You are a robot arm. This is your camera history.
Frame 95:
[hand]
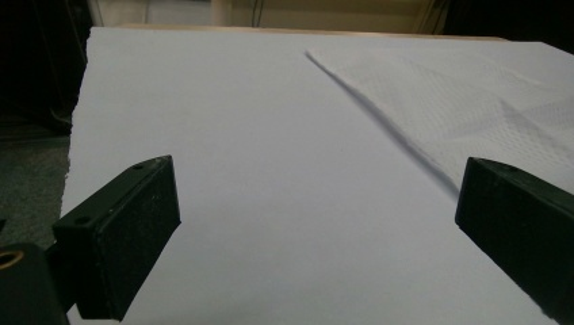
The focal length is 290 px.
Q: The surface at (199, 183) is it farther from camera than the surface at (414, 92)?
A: no
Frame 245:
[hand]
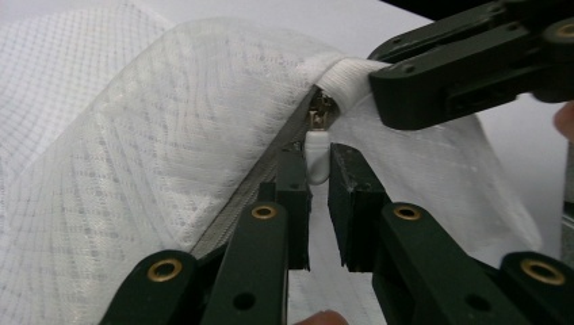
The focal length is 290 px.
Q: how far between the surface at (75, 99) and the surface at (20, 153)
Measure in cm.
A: about 4.8 cm
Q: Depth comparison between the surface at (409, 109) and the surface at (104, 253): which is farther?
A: the surface at (104, 253)
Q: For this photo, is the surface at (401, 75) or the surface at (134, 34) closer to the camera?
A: the surface at (401, 75)
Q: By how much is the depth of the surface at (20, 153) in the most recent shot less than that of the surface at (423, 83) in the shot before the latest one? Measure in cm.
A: 19.0 cm
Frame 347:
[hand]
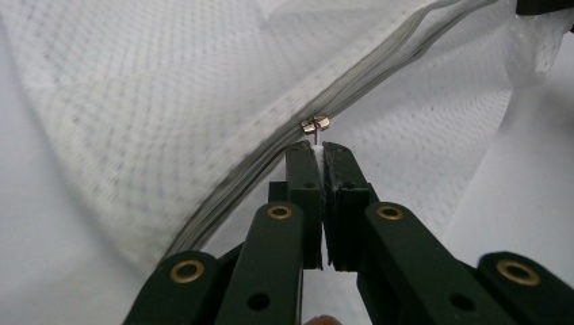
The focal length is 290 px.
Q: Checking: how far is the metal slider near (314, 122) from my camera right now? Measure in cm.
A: about 10.9 cm
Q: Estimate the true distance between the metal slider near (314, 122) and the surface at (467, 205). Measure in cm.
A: about 12.3 cm
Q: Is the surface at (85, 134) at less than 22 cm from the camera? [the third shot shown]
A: yes
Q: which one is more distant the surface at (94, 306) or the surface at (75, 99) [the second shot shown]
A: the surface at (75, 99)
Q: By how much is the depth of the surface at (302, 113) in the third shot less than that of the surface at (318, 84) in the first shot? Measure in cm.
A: 21.4 cm
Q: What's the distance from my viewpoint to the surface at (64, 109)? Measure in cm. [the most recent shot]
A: about 14.1 cm
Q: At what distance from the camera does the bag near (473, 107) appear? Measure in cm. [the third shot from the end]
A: about 32.5 cm
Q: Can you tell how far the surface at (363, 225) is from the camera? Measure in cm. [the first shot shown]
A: about 18.6 cm
